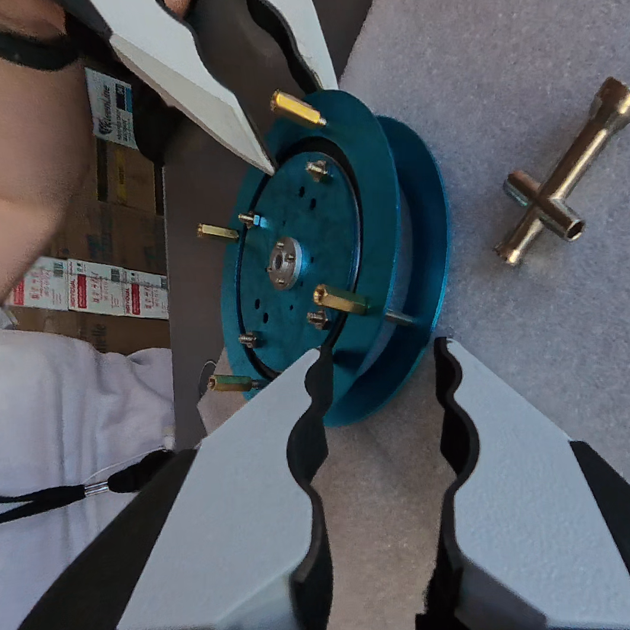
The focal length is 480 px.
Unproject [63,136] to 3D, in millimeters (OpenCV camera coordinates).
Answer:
(-178, -123, 412)

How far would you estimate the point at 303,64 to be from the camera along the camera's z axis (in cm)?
19.7

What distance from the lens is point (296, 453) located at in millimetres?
94

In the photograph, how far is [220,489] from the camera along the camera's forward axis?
0.084 metres

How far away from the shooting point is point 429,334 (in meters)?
0.145

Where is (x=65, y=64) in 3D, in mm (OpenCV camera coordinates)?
(-147, -147, 352)

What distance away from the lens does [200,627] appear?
0.060 meters

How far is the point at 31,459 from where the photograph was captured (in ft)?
1.231

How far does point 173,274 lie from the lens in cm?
38.9

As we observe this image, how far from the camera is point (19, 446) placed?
1.241ft

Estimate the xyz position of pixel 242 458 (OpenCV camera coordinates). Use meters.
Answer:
(-0.013, 0.028, 0.091)

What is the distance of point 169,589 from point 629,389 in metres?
0.103

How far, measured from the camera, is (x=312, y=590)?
0.068 meters
